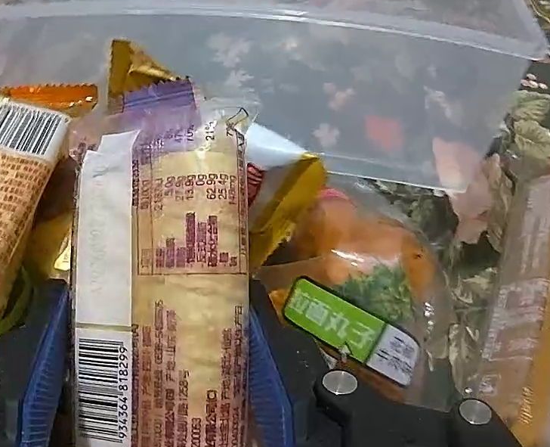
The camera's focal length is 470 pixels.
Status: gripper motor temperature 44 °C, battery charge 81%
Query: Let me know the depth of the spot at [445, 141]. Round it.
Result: 0.16 metres.
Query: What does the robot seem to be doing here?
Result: The gripper is holding a packaged snack near a clear plastic bin of other snacks.
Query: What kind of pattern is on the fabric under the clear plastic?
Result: a floral and leafy print
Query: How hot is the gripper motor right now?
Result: 44 °C
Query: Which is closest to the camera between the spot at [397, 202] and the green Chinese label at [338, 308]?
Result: The green Chinese label at [338, 308].
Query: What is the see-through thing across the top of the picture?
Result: a clear plastic container
